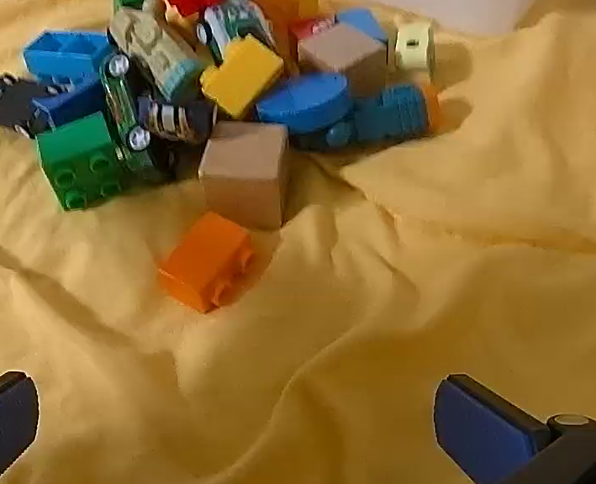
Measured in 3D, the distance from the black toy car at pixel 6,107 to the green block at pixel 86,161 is 9 centimeters.
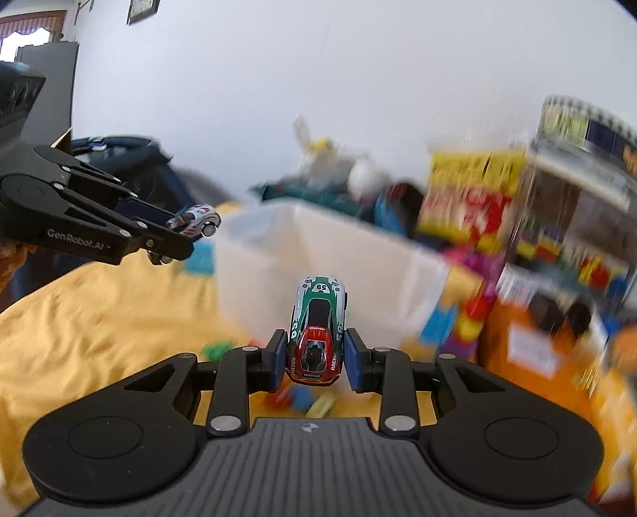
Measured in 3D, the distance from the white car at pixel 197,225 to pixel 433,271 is 29 centimeters.
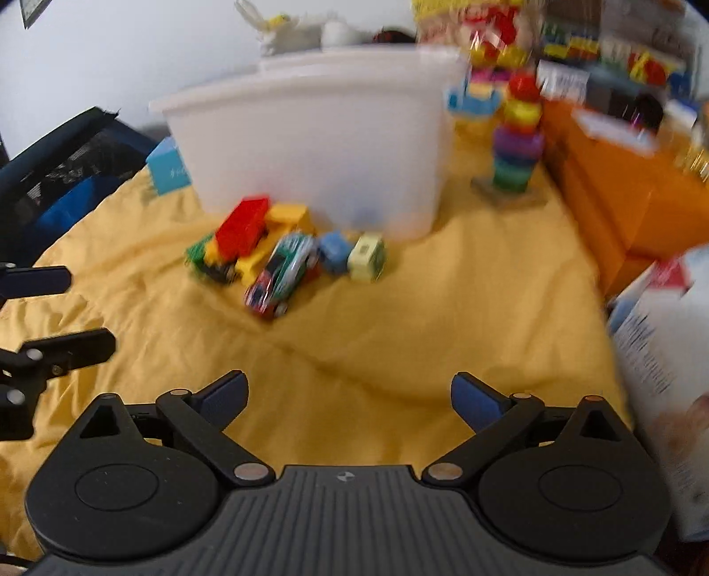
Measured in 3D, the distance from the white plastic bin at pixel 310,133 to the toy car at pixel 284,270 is 10 centimeters.
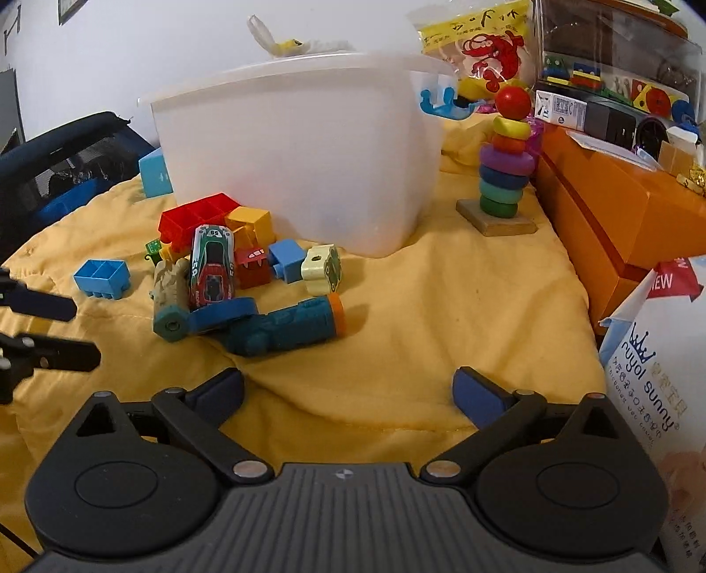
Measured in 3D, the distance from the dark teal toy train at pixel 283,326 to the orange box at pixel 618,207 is 22 centimeters.
